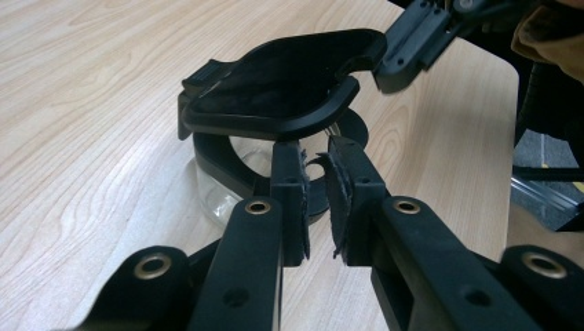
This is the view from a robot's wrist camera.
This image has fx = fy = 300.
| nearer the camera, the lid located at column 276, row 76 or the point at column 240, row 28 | The lid located at column 276, row 76 |
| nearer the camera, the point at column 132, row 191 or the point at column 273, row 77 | The point at column 273, row 77 |
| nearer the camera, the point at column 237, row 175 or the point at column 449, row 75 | The point at column 237, row 175 |
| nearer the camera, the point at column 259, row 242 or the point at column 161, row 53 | The point at column 259, row 242 |
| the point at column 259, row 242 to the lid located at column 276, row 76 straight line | 8.8 cm |
